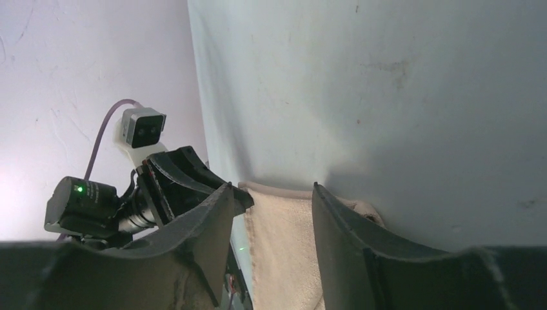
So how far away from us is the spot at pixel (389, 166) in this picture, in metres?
0.097 m
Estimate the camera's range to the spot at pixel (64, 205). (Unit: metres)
0.298 m
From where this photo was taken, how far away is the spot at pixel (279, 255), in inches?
9.7 in
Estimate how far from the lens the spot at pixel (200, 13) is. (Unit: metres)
0.394 m
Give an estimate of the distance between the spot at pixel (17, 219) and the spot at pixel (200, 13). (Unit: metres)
0.771 m
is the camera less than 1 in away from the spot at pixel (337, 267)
no
